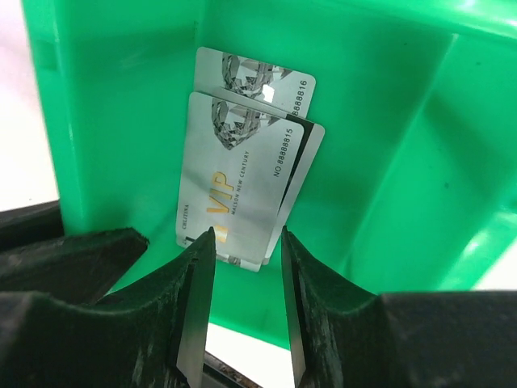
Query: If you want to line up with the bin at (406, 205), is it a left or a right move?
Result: Right
